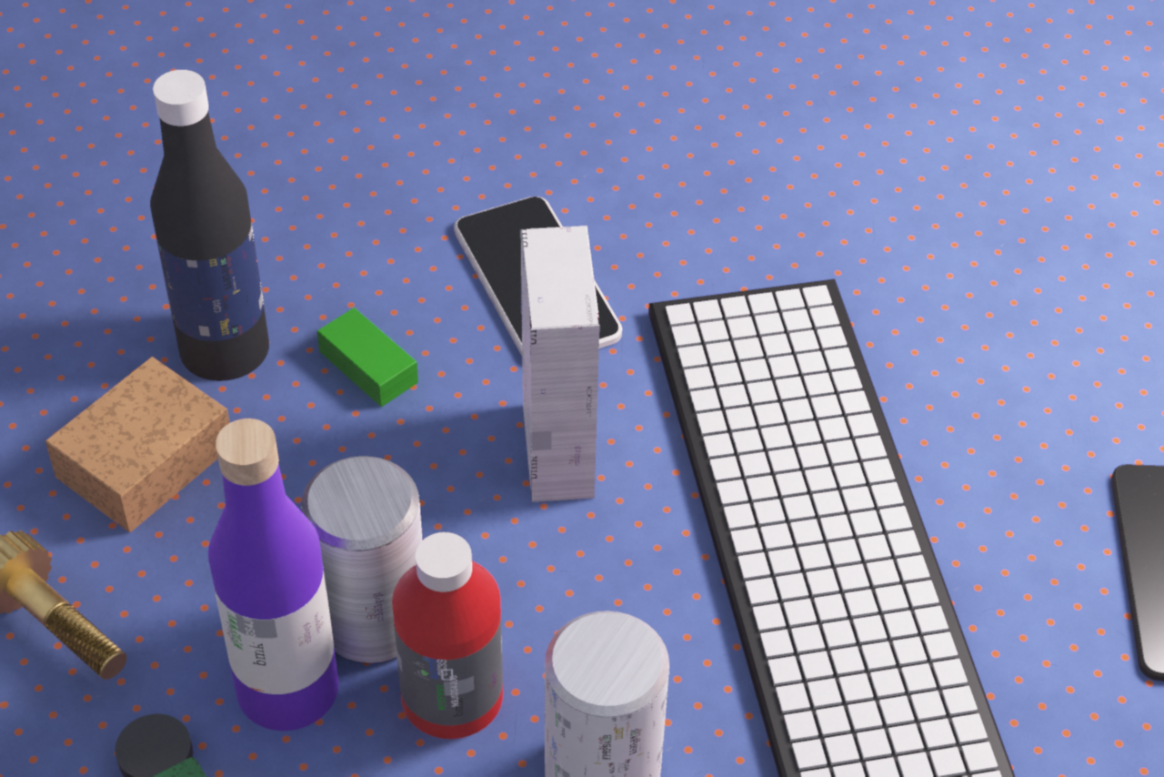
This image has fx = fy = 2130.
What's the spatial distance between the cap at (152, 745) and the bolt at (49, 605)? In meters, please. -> 0.11 m
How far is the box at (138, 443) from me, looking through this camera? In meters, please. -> 1.32 m
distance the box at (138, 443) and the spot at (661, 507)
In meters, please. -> 0.33 m
